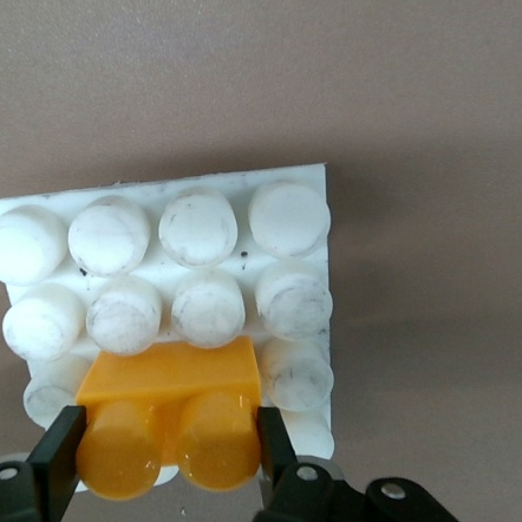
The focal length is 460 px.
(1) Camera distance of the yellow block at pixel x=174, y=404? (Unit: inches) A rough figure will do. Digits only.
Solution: 6
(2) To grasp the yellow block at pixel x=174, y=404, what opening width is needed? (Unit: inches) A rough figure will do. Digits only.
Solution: 2
